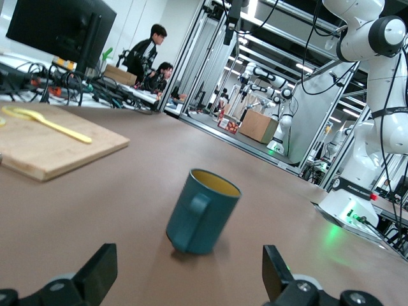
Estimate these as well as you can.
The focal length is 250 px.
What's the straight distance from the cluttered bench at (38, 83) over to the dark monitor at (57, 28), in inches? roughly 12 inches
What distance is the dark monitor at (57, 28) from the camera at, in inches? roughly 37 inches
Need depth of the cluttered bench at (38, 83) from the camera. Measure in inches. roughly 31 inches
